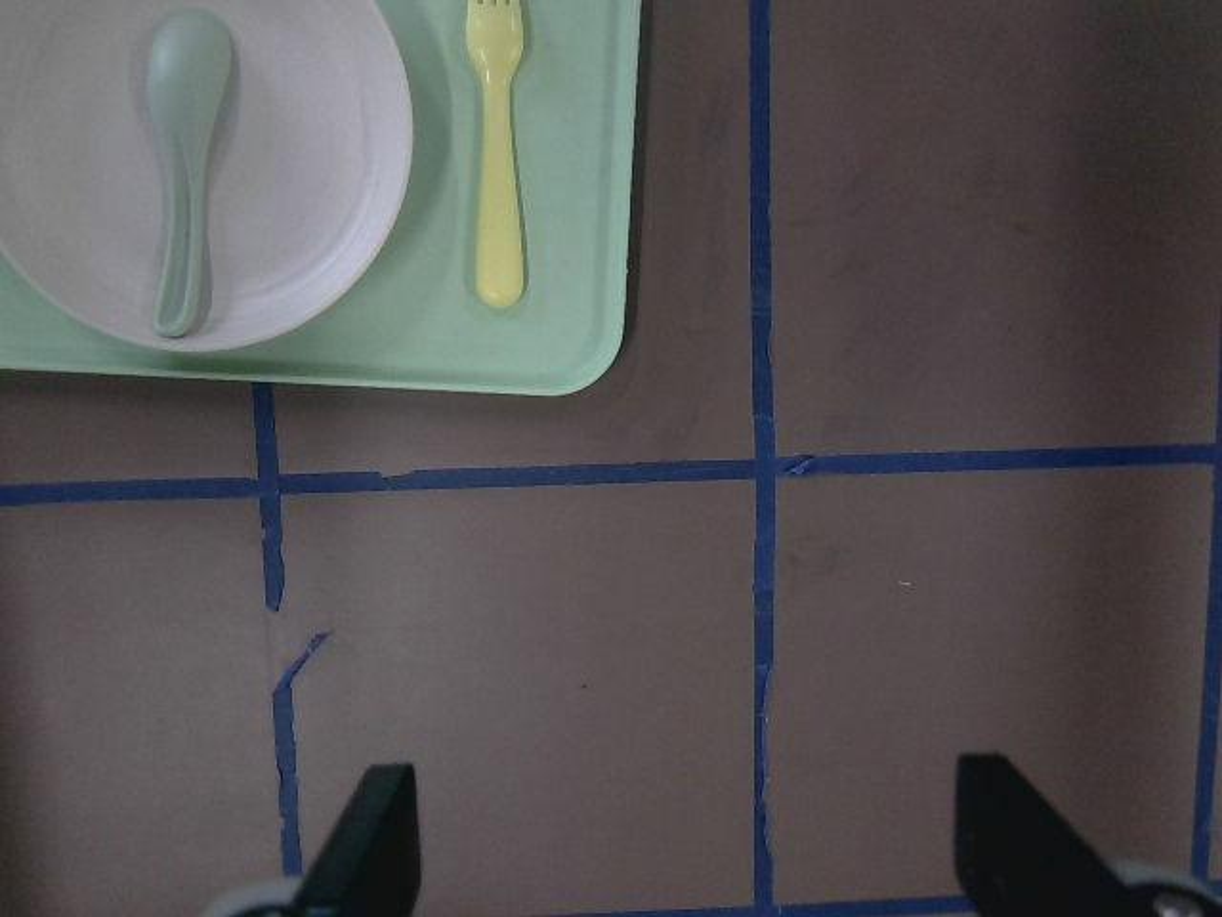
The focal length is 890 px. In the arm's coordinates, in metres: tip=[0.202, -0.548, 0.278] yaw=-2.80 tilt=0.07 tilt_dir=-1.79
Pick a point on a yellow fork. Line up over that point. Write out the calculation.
Yellow fork: at (506, 39)
Where the gripper would land: (622, 554)
Gap right in the picture: about -0.048 m
Gap up in the picture: about 0.243 m
Picture right, in the arm's axes = (cos(yaw), sin(yaw)) = (cos(-2.80), sin(-2.80)) = (-0.942, -0.335)
Picture up, in the arm's axes = (-sin(yaw), cos(yaw)) = (0.335, -0.942)
Move = gap right * picture right + gap up * picture up = -0.048 * (-0.942, -0.335) + 0.243 * (0.335, -0.942) = (0.127, -0.213) m
Goal = tip + move = (0.202, -0.548) + (0.127, -0.213) = (0.329, -0.761) m
Length of the move = sqrt(0.127^2 + (-0.213)^2) = 0.248 m
Lined up already (within 0.02 m)? 0.248 >= 0.02, so no
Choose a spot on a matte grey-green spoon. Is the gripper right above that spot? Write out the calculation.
Matte grey-green spoon: at (193, 46)
Where the gripper would land: (622, 554)
Gap right in the picture: about -0.189 m
Gap up in the picture: about 0.240 m
Picture right, in the arm's axes = (cos(yaw), sin(yaw)) = (cos(-2.80), sin(-2.80)) = (-0.942, -0.335)
Picture up, in the arm's axes = (-sin(yaw), cos(yaw)) = (0.335, -0.942)
Move = gap right * picture right + gap up * picture up = -0.189 * (-0.942, -0.335) + 0.240 * (0.335, -0.942) = (0.258, -0.163) m
Goal = tip + move = (0.202, -0.548) + (0.258, -0.163) = (0.460, -0.711) m
Length of the move = sqrt(0.258^2 + (-0.163)^2) = 0.305 m
Lined up (within 0.02 m)? 0.305 >= 0.02, so no
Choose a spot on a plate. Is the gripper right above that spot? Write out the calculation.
Plate: at (312, 153)
Where the gripper would land: (622, 554)
Gap right in the picture: about -0.140 m
Gap up in the picture: about 0.194 m
Picture right, in the arm's axes = (cos(yaw), sin(yaw)) = (cos(-2.80), sin(-2.80)) = (-0.942, -0.335)
Picture up, in the arm's axes = (-sin(yaw), cos(yaw)) = (0.335, -0.942)
Move = gap right * picture right + gap up * picture up = -0.140 * (-0.942, -0.335) + 0.194 * (0.335, -0.942) = (0.197, -0.136) m
Goal = tip + move = (0.202, -0.548) + (0.197, -0.136) = (0.399, -0.684) m
Length of the move = sqrt(0.197^2 + (-0.136)^2) = 0.239 m
Lined up (within 0.02 m)? 0.239 >= 0.02, so no
